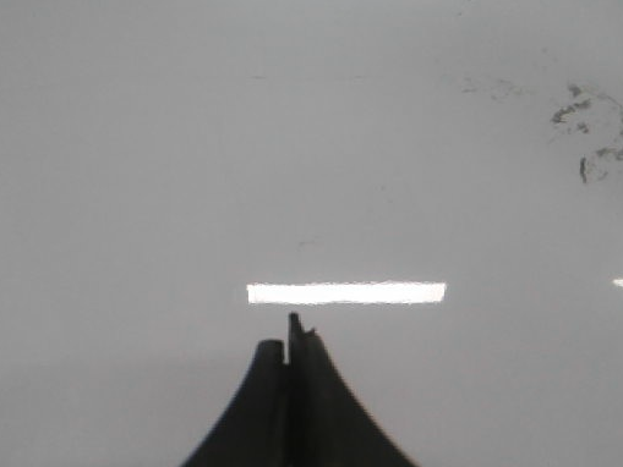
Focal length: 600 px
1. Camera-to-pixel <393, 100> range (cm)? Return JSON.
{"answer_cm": 33.1}
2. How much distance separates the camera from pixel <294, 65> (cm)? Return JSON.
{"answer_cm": 33.4}
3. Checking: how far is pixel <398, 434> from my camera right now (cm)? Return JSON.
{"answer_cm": 29.7}
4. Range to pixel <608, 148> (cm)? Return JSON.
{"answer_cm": 32.7}
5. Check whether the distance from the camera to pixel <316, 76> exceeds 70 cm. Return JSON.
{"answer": false}
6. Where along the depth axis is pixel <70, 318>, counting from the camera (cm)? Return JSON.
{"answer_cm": 31.7}
